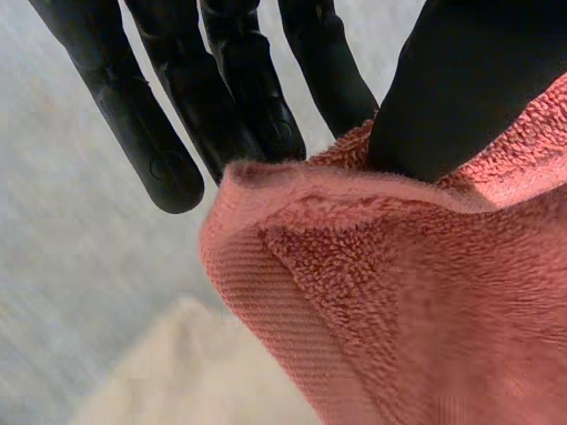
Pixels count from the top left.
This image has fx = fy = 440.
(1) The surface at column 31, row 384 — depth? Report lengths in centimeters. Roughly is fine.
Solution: Estimated at 62 cm.
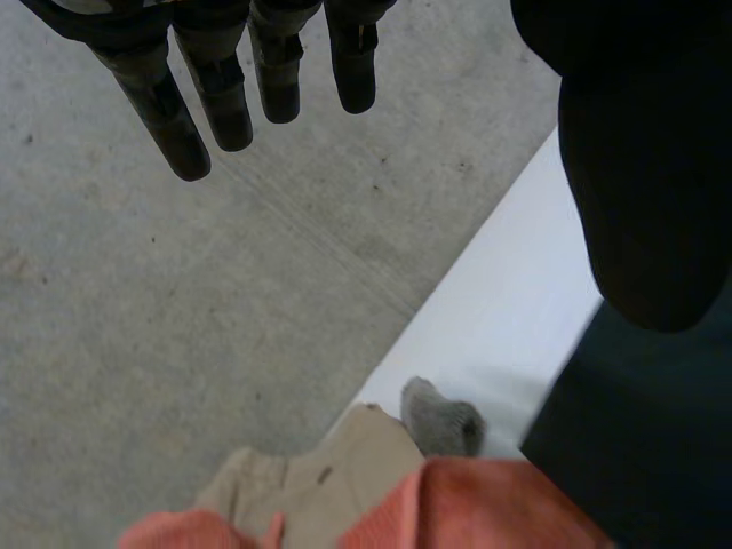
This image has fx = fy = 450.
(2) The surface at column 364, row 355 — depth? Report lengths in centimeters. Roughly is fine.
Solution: Estimated at 60 cm.
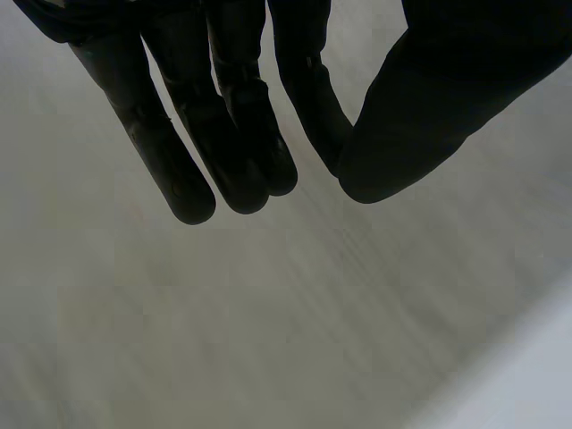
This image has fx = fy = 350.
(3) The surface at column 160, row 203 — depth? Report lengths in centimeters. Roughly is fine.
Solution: Estimated at 55 cm.
